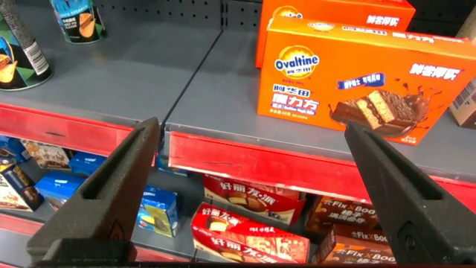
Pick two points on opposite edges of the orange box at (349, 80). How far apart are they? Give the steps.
Actual size ≈ 17.7 cm
Opposite edges: (262, 70), (457, 94)
Apparent size = √((457 - 262)² + (94 - 70)²) = 196 px
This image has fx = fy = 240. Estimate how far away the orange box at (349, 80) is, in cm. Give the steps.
Distance from the camera = focal length · actual size / apparent size = 240 · 17.7 / 196 = 21.7 cm
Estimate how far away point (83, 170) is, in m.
0.593
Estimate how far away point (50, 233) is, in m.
0.063
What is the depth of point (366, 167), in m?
0.103
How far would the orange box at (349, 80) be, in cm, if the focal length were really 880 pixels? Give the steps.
Distance from the camera = focal length · actual size / apparent size = 880 · 17.7 / 196 = 79.5 cm
